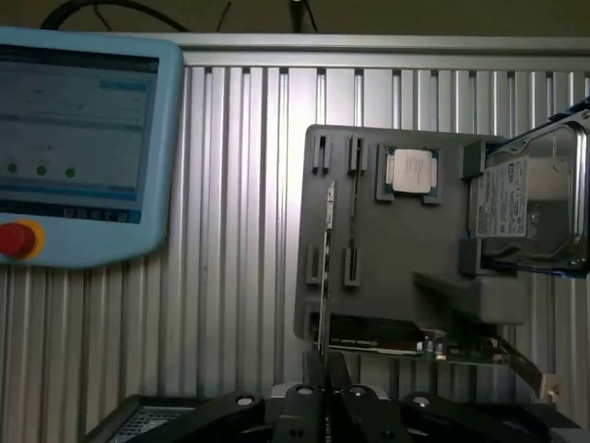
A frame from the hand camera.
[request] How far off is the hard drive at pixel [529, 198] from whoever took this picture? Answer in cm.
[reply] 26.6 cm
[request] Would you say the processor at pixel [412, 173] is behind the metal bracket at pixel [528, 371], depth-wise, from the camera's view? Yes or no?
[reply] yes
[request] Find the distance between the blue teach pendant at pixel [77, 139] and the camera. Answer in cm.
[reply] 35.0 cm
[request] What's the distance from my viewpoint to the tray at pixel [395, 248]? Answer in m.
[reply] 0.366 m
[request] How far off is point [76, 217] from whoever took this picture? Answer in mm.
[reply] 342 mm
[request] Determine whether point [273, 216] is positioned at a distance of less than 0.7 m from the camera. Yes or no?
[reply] yes
